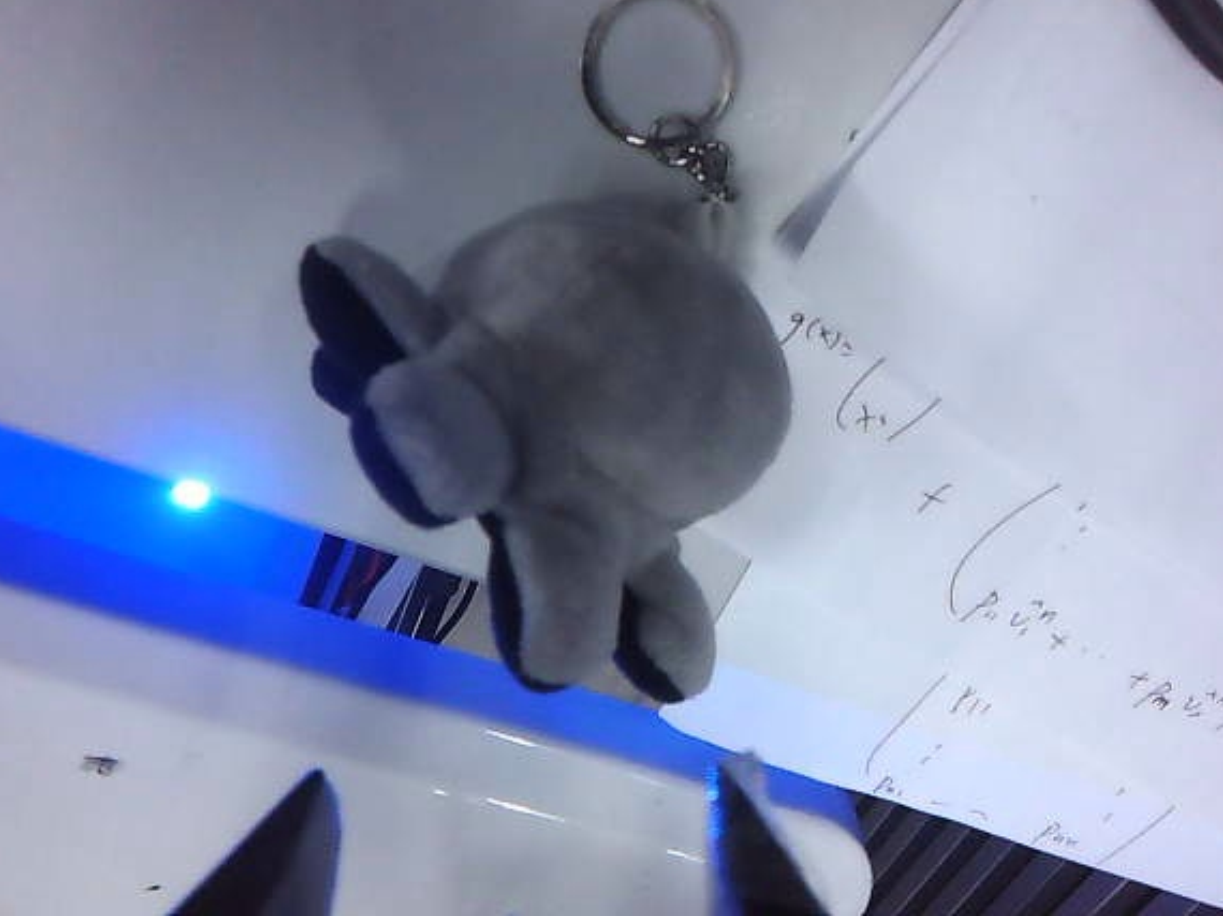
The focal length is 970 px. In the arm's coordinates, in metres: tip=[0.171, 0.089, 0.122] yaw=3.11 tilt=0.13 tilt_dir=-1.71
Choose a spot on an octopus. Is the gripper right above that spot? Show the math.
Octopus: at (588, 404)
Going straight down, the gripper lands at: (536, 636)
Gap right in the image ≈ 0.006 m
Gap up in the image ≈ 0.020 m
Image right, in the arm's axes = (cos(yaw), sin(yaw)) = (cos(3.11), sin(3.11)) = (-1.000, 0.032)
Image up, in the arm's axes = (-sin(yaw), cos(yaw)) = (-0.032, -1.000)
Move = gap right × image right + gap up × image up = 0.006 × (-1.000, 0.032) + 0.020 × (-0.032, -1.000) = (-0.007, -0.020) m
New position = tip + move = (0.171, 0.089) + (-0.007, -0.020) = (0.164, 0.069) m
Distance to move = √((-0.007)² + (-0.020)²) = 0.021 m
Lined up (within 0.02 m)? 0.021 ≥ 0.02, so no
